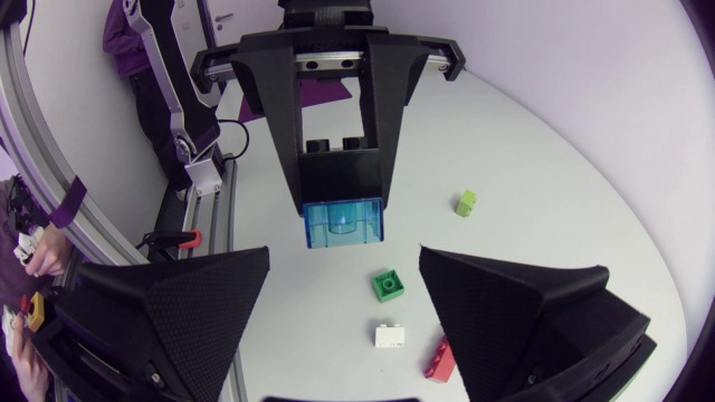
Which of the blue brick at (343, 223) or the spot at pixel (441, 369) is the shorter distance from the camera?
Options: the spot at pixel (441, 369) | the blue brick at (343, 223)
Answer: the blue brick at (343, 223)
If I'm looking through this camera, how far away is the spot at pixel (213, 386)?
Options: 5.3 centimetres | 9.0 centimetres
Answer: 5.3 centimetres
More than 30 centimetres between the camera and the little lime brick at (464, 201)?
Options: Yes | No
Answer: Yes
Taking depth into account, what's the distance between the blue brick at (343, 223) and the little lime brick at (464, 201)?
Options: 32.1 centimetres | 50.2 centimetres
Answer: 32.1 centimetres
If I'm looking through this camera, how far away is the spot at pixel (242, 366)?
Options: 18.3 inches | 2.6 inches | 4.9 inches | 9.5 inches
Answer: 9.5 inches
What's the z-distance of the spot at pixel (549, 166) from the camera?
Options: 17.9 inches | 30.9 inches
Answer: 17.9 inches
